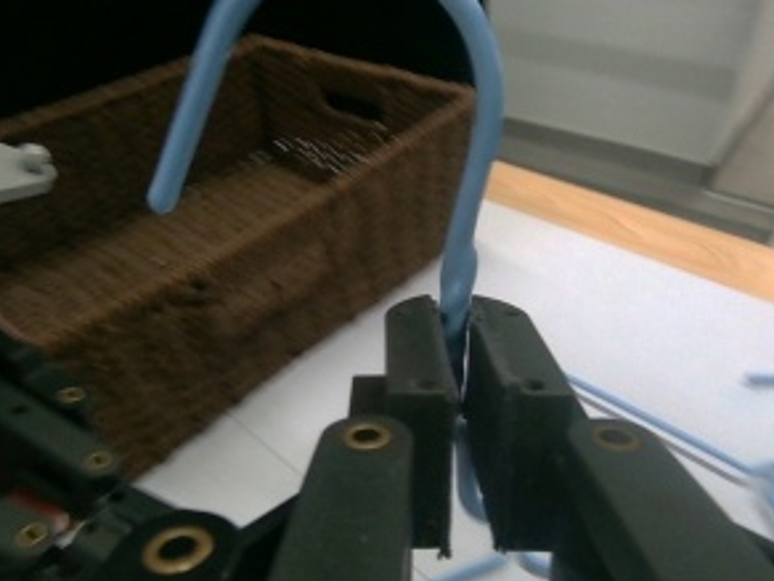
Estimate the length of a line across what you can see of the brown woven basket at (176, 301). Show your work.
Real size: about 33.8 cm
Edge pixels: (24, 330), (380, 66)
Apparent size = sqrt((380 - 24)^2 + (330 - 66)^2) = 443 px
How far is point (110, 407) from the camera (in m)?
0.292
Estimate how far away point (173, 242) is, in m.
0.499
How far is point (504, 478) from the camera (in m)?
0.075
